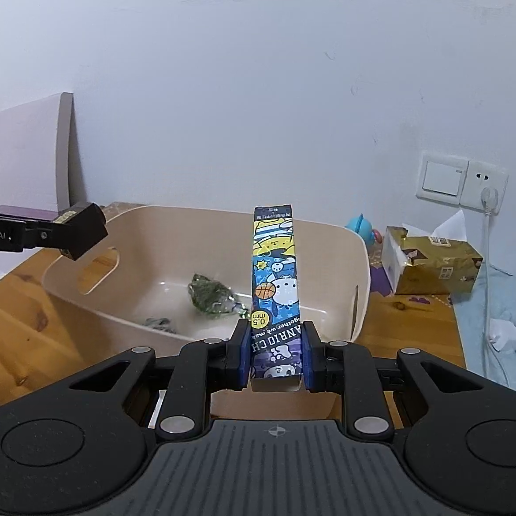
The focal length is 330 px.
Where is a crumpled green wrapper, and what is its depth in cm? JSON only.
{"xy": [209, 291], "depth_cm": 39.7}
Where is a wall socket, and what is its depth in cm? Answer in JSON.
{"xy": [475, 187], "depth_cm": 50.6}
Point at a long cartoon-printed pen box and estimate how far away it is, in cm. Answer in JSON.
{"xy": [275, 278], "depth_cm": 14.9}
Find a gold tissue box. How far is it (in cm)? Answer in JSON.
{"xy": [429, 265], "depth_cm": 41.3}
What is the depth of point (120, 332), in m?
0.221
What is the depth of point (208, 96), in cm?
56.3
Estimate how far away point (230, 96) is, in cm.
55.3
